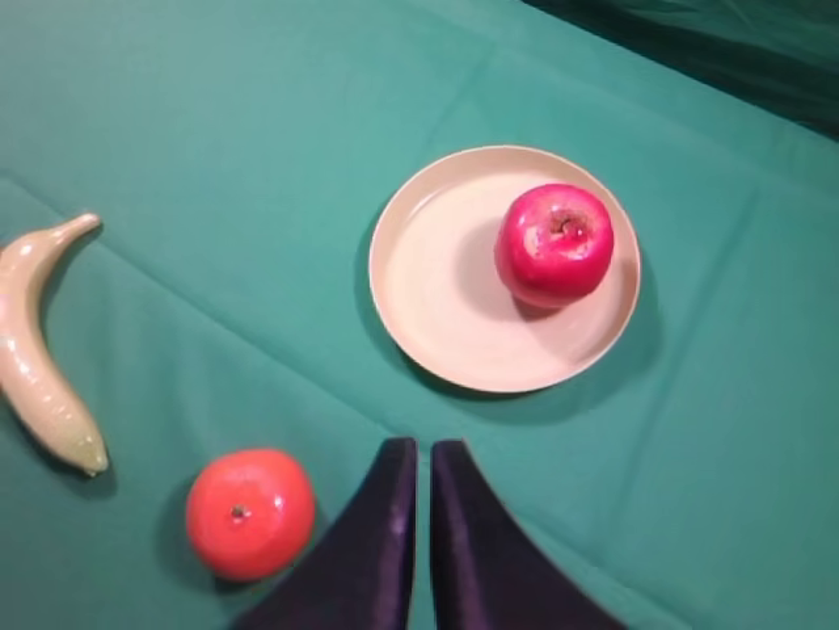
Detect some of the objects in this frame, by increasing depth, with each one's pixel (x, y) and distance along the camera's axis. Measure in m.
1. red apple: [249, 513], 0.367 m
2. red apple: [553, 246], 0.391 m
3. yellow banana: [43, 400], 0.426 m
4. pink plate: [435, 289], 0.463 m

